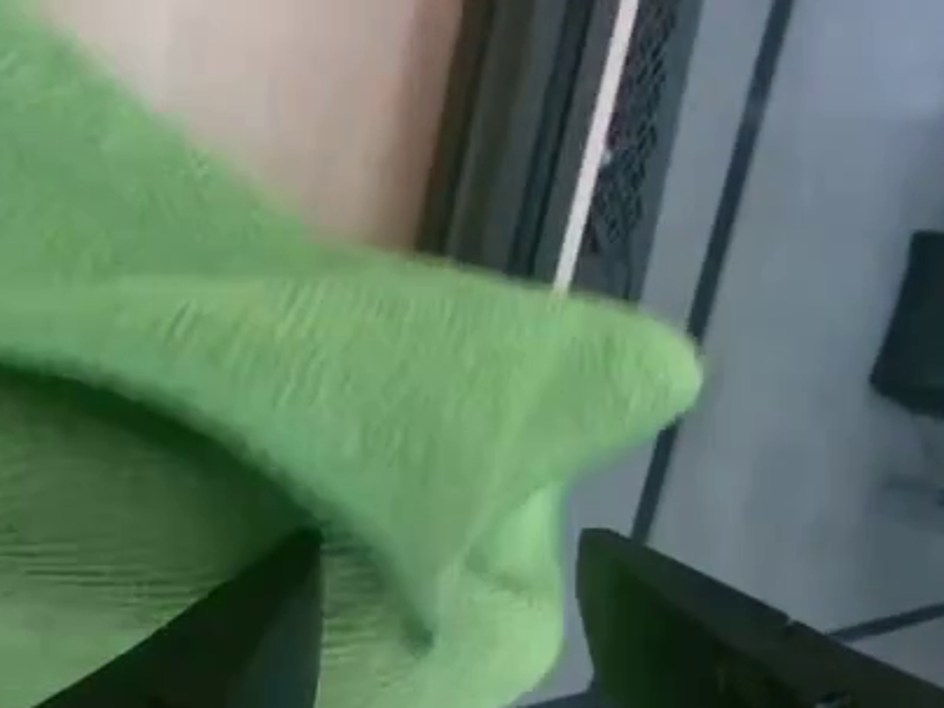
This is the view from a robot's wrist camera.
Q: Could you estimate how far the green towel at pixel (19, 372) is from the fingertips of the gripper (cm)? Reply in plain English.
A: Something like 6 centimeters.
